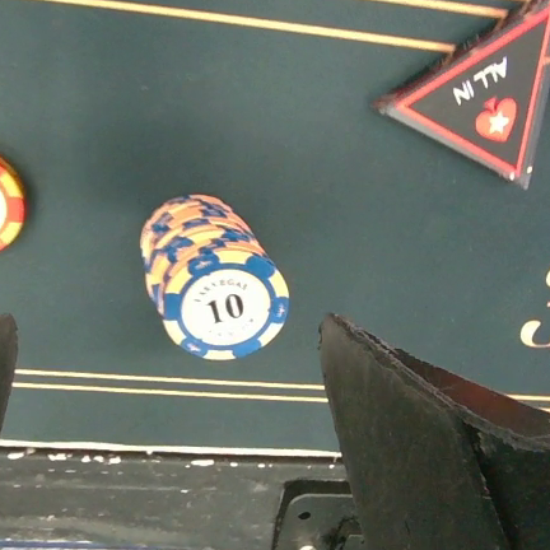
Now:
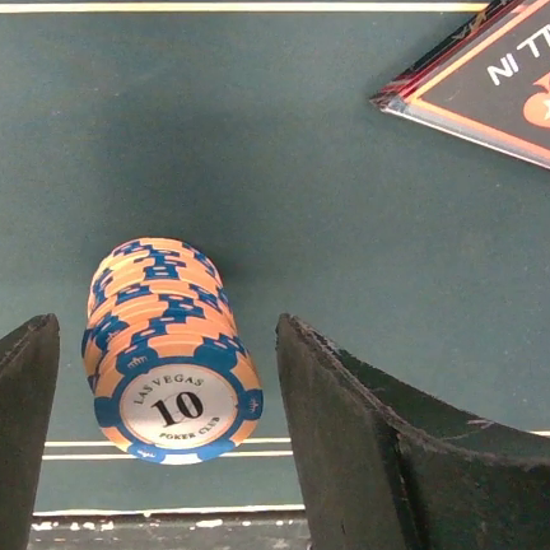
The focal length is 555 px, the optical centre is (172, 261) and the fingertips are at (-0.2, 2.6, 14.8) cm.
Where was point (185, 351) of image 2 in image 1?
[240, 259]
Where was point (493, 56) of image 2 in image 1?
[457, 82]
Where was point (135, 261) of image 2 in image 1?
[190, 207]
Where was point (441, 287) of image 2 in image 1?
[408, 258]
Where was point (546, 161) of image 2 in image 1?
[489, 163]
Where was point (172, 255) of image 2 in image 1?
[217, 205]
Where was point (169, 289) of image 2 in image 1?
[223, 222]
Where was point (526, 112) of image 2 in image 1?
[477, 125]
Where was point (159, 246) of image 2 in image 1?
[206, 199]
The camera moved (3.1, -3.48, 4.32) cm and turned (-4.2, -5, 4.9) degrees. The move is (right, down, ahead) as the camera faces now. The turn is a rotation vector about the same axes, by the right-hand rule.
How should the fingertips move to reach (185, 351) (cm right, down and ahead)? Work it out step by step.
In image 1: (240, 259)
Lens distortion: small
Without the rotation = (240, 259) rotated by (4.2, 5, -4.9) degrees = (288, 210)
Parallax in y = 210 - 351 = -141 px
Pixels from centre = 210 - 261 = -51 px
Depth = (focal length * move down - pixels from centre * move ahead) / parallax = (555 * (-3.48) - (-51) * 4.32) / (-141) = (-1931.4 - (-220.32)) / (-141) = -1711.08 / (-141) = 12.1 cm
Right of the camera = (x - centre x) * depth / focal length = (185 - 172) * 12.1 / 555 = 0.3 cm
Down from the camera = (y - centre y) * depth / focal length = (351 - 261) * 12.1 / 555 = 2.0 cm
Offset = (right, down, depth) - fingertips = (0.3, 2.0, 12.1) - (-0.2, 2.6, 14.8) = (0.5, -0.6, -2.7) cm
Between the fingers? no
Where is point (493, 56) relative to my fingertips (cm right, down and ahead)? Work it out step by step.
In image 1: (457, 82)
Lens distortion: small
Without the rotation = (457, 82) rotated by (4.2, 5, -4.9) degrees = (511, -3)
Parallax in y = -3 - 56 = -59 px
Pixels from centre = -3 - 261 = -264 px
Depth = (focal length * move down - pixels from centre * move ahead) / parallax = (555 * (-3.48) - (-264) * 4.32) / (-59) = (-1931.4 - (-1140.48)) / (-59) = -790.92 / (-59) = 13.4 cm
Right of the camera ~ 7.9 cm
Down from the camera ~ -5.0 cm
Offset = (right, down, depth) - fingertips = (7.9, -5.0, 13.4) - (-0.2, 2.6, 14.8) = (8.1, -7.6, -1.4) cm
Between the fingers? no
